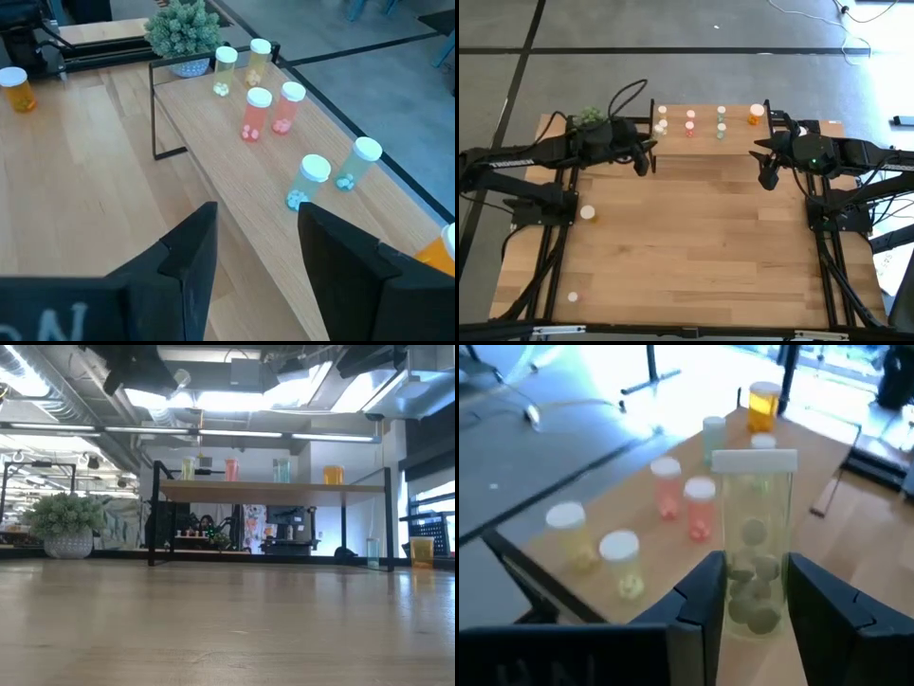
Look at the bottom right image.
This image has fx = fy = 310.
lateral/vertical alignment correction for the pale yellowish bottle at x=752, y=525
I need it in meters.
left: 0.00m and up: 0.02m

